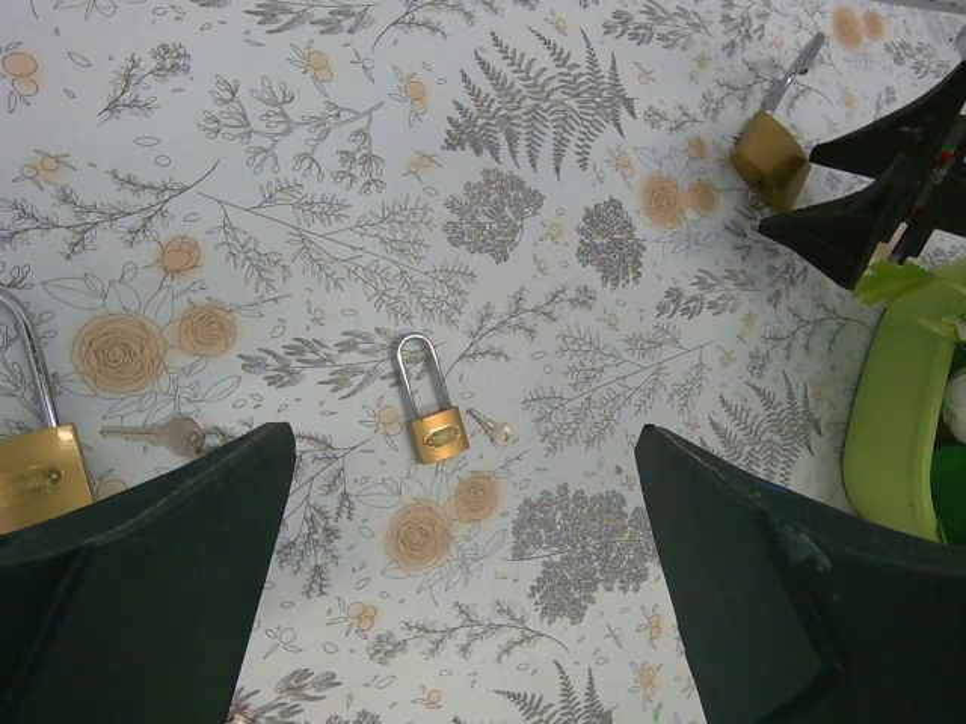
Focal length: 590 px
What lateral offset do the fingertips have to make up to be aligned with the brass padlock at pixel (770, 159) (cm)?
Right by 23.0 centimeters.
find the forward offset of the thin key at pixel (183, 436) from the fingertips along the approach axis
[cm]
Approximately 7.7 centimeters.
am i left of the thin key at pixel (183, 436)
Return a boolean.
False
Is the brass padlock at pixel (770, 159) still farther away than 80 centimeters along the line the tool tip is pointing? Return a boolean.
False
